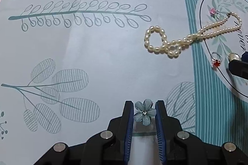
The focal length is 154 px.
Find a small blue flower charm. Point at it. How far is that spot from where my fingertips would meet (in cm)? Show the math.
Where the fingertips would meet: at (141, 107), depth ≈ 13.1 cm
Small blue flower charm: at (144, 112), depth ≈ 12.9 cm
Forward = object depth − fingertip depth = 12.9 − 13.1 = -0.2 cm
Right of the fingertips ≈ 0.3 cm
Down from the fingertips ≈ 0.4 cm
Straight-line distance = √(forward² + right² + down²) = √((-0.2)² + 0.3² + 0.4²) = 0.5 cm
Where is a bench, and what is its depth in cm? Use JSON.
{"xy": [92, 60], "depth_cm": 14.9}
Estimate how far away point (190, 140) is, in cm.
7.2
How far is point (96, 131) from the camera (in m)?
0.130
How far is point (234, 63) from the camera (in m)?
0.159
